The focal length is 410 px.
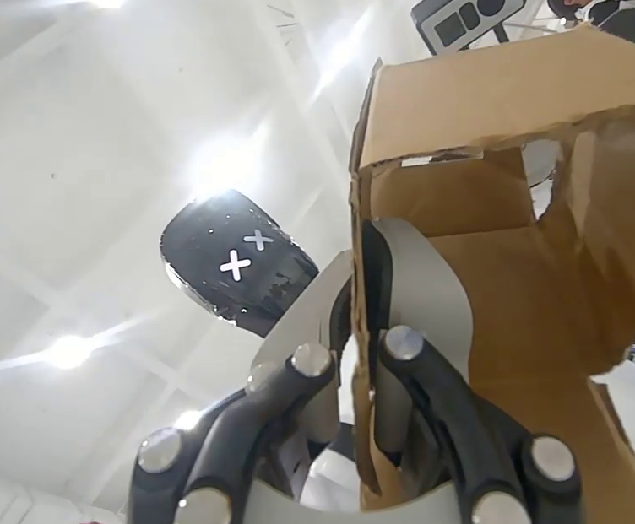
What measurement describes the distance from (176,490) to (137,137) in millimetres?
3914

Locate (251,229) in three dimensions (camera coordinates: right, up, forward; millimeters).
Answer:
(-83, 49, 571)

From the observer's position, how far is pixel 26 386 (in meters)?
3.64

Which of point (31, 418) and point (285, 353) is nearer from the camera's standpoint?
point (285, 353)

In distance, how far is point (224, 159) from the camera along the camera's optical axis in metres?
3.95

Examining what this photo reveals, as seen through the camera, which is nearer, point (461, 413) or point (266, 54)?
point (461, 413)

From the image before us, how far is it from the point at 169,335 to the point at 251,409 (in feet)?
14.15

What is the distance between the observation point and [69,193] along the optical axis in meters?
3.37

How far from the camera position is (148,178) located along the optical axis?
11.986ft

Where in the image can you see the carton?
(554, 260)

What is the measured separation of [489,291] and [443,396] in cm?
13.0

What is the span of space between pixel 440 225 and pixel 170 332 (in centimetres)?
422.4

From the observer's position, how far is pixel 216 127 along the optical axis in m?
3.84

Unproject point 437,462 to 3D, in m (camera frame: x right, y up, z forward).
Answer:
(0.023, -0.036, 0.073)

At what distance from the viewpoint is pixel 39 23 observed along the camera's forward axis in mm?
2931

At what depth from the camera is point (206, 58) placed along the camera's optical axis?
3.62m

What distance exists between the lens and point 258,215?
0.59 meters

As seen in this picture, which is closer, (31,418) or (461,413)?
(461,413)
